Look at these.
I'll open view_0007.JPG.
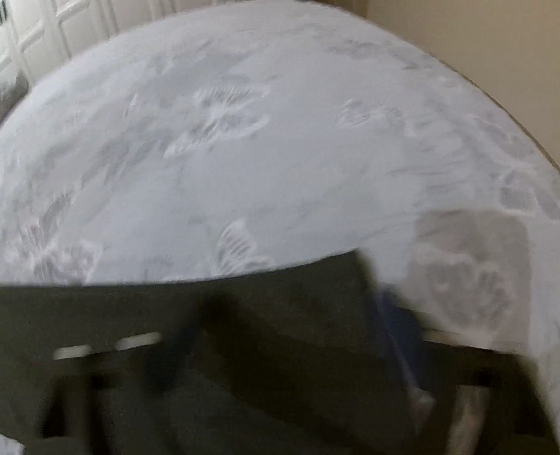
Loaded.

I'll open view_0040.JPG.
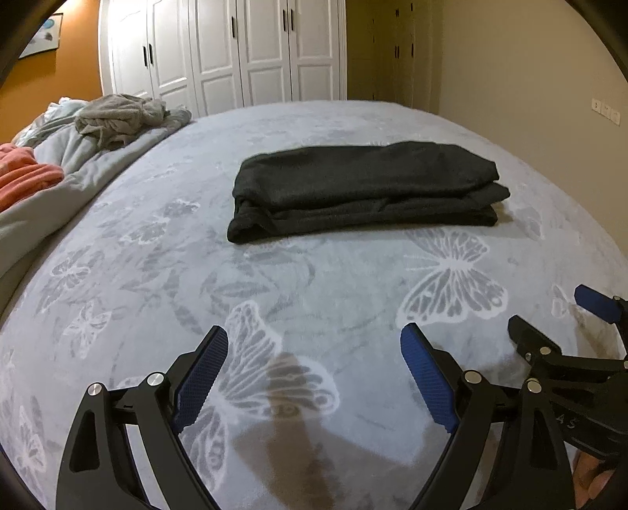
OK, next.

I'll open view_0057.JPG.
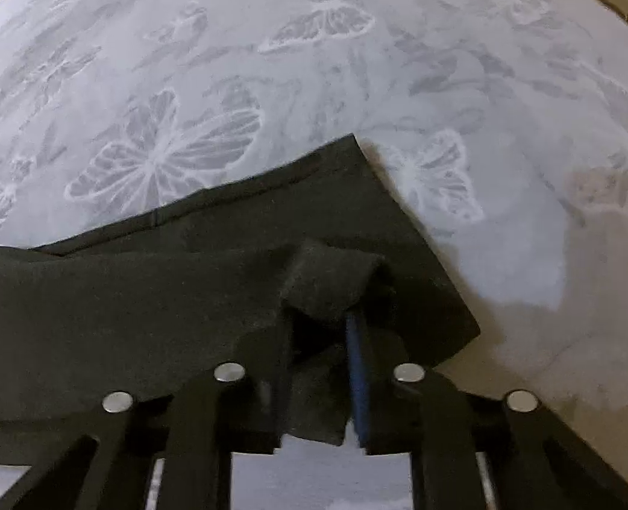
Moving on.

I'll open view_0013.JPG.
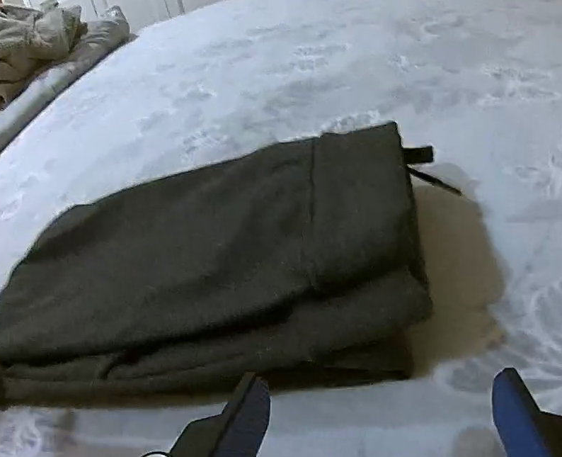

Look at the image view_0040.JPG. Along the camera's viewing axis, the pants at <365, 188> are twenty-three centimetres out.
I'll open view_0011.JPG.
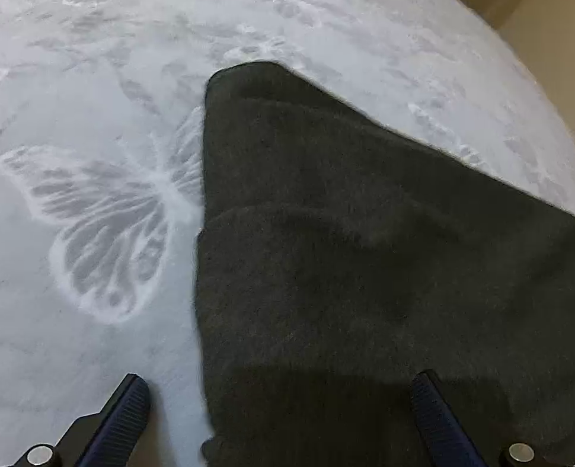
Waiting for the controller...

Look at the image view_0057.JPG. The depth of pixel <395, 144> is eighteen centimetres.
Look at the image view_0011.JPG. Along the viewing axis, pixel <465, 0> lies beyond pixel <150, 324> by two hundred fifty-three centimetres.
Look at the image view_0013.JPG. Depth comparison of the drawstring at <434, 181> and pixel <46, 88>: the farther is pixel <46, 88>.
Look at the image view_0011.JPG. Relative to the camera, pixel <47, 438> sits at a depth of nine centimetres.
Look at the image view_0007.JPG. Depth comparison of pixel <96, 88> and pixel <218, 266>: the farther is pixel <96, 88>.
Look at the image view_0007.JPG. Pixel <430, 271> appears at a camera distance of twelve centimetres.
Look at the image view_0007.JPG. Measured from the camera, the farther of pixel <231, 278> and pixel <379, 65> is pixel <379, 65>.
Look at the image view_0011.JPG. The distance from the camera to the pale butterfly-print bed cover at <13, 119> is fifteen centimetres.
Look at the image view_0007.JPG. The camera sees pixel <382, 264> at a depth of thirteen centimetres.
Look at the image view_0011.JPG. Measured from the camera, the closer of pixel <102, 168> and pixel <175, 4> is pixel <102, 168>.
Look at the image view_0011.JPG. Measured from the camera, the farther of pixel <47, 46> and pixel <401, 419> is pixel <47, 46>.
